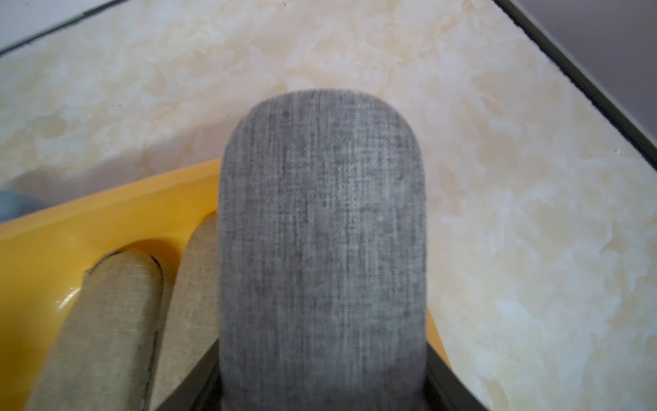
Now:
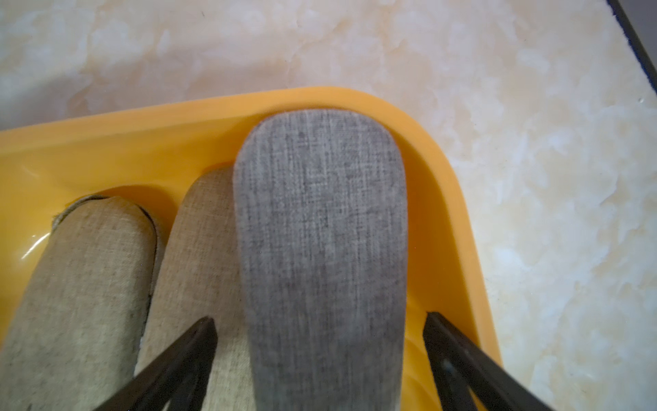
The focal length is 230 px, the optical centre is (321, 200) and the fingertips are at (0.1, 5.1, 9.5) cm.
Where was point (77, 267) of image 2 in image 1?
[99, 308]
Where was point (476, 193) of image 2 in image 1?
[469, 247]
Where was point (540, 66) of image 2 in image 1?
[513, 130]
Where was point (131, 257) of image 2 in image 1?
[141, 297]
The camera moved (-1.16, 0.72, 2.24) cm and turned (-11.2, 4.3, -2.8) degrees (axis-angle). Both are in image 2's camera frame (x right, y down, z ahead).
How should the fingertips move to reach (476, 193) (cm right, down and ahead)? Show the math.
Match in image 1: (469, 247)
Lens distortion: small
Without the rotation = (469, 247) rotated by (11.2, -4.3, 2.8) degrees = (442, 207)
Shift in x = 442 - 476 = -34 px
Pixels from centre = 442 - 321 = 121 px
Depth = (focal length · move right - pixels from centre · move ahead) / shift = (230 · (-1.16) - 121 · 2.24) / (-34) = (-266.8 - 271.04) / (-34) = -537.84 / (-34) = 15.8 cm
Right of the camera = (x - centre x) · depth / focal length = (476 - 321) · 15.8 / 230 = 10.6 cm
Down from the camera = (y - centre y) · depth / focal length = (193 - 200) · 15.8 / 230 = -0.5 cm
Offset = (right, down, depth) - fingertips = (10.6, -0.5, 15.8) - (0.1, 5.1, 9.5) = (10.5, -5.6, 6.3) cm
Is that point where the fingertips would close? no
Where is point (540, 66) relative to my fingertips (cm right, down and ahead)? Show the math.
Match in image 1: (513, 130)
Lens distortion: small
Without the rotation = (513, 130) rotated by (11.2, -4.3, 2.8) degrees = (503, 93)
Shift in x = 503 - 540 = -37 px
Pixels from centre = 503 - 321 = 182 px
Depth = (focal length · move right - pixels from centre · move ahead) / shift = (230 · (-1.16) - 182 · 2.24) / (-37) = (-266.8 - 407.68) / (-37) = -674.48 / (-37) = 18.2 cm
Right of the camera ≈ 17.4 cm
Down from the camera ≈ -9.8 cm
Offset = (right, down, depth) - fingertips = (17.4, -9.8, 18.2) - (0.1, 5.1, 9.5) = (17.3, -14.9, 8.7) cm
Is that point where the fingertips would close? no
